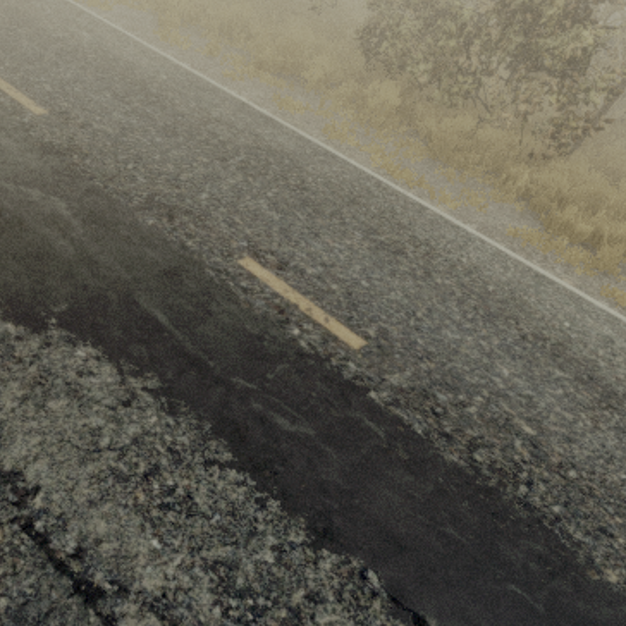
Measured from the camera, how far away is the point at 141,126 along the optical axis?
7.28 meters

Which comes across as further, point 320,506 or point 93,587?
point 320,506

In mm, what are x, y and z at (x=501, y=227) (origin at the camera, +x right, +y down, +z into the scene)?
(2728, -1207, 8707)

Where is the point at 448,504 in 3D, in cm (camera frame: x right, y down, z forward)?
(94, 137, 391)

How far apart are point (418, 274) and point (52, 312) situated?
3.91m

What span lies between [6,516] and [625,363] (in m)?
6.07

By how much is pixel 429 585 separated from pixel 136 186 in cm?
486

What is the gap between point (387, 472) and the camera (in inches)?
157

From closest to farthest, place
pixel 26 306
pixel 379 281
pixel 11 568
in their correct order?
1. pixel 11 568
2. pixel 26 306
3. pixel 379 281

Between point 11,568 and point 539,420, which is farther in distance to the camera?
point 539,420

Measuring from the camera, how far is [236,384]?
13.8ft

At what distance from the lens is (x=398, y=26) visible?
38.9ft

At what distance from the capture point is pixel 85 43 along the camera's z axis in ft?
30.2

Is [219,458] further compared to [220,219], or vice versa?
[220,219]

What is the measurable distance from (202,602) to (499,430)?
2.86 m

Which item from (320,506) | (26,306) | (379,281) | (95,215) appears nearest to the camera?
(320,506)

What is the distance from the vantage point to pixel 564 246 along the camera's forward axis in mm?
8542

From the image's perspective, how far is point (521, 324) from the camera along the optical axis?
6.21m

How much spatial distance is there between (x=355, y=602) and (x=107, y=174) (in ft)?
16.5

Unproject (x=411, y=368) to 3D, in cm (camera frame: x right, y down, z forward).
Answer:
(85, 52, 497)

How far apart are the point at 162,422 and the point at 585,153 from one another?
1175 cm

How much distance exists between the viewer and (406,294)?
19.5 ft

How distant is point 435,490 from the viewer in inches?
157
